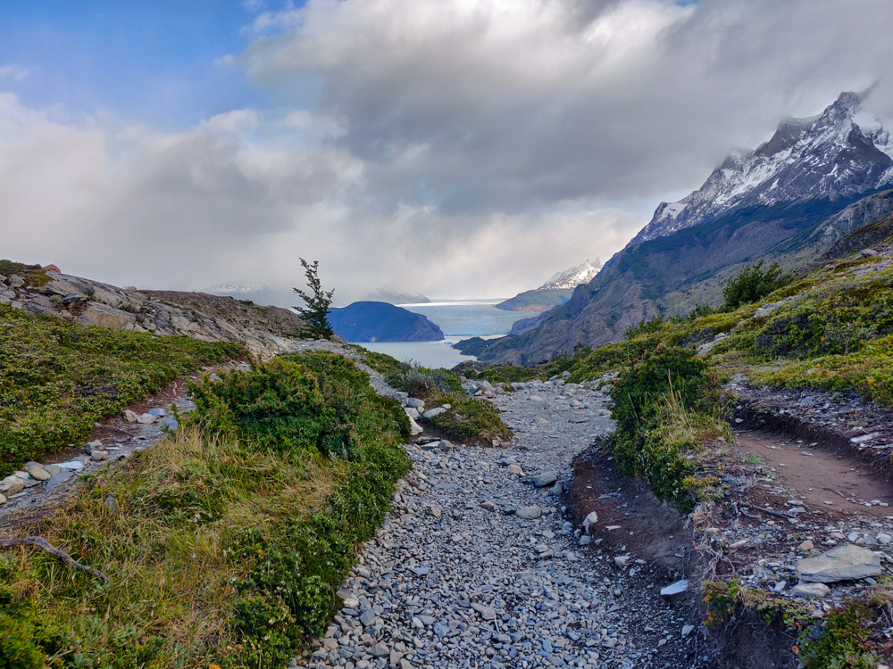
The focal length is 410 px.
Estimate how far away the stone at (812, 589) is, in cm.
378.9
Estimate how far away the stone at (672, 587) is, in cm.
507.0
